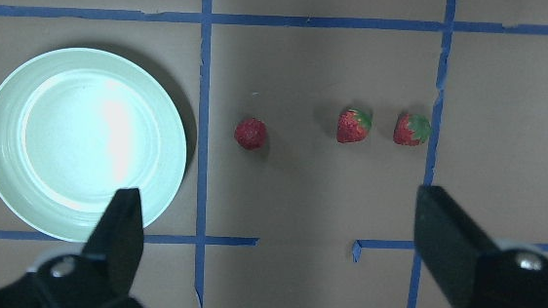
Would pushing the red strawberry @ (352,127) toward the gripper mean moving it rightward in the camera's view?
No
A gripper heading camera-right to come level with the red strawberry @ (352,127) halts here. Which error is this, stopped short or overshot?
Stopped short
